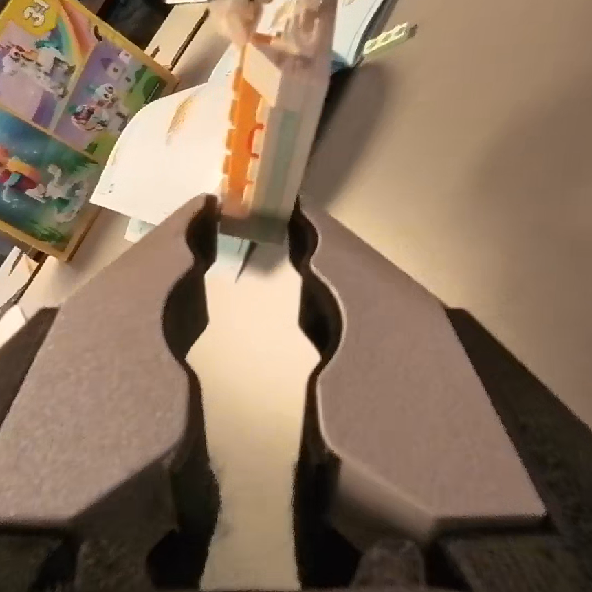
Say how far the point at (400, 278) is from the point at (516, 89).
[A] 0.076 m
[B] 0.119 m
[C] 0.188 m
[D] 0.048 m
B
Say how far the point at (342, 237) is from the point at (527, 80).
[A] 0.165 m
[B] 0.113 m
B
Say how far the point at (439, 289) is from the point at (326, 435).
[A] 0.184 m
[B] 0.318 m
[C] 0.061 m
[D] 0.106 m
D
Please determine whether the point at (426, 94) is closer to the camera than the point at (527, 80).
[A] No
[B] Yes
A
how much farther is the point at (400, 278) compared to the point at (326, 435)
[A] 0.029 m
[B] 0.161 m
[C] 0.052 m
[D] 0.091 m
A
